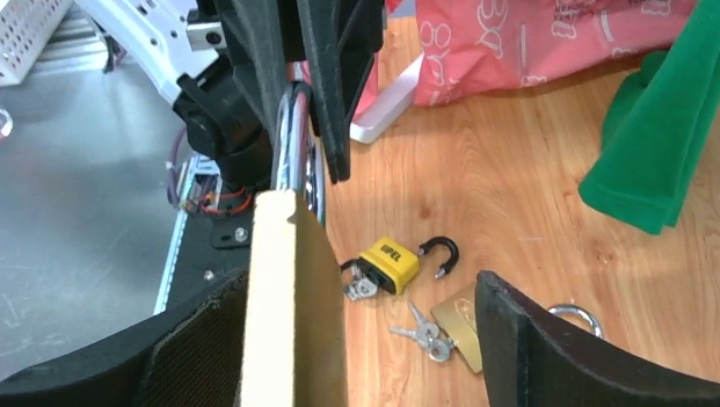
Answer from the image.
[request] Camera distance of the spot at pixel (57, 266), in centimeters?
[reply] 54.6
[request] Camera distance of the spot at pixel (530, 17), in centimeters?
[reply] 50.9
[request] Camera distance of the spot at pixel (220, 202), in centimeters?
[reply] 54.9
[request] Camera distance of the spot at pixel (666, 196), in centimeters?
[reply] 29.0
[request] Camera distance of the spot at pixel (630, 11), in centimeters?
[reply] 52.7
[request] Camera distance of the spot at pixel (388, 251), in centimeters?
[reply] 45.4
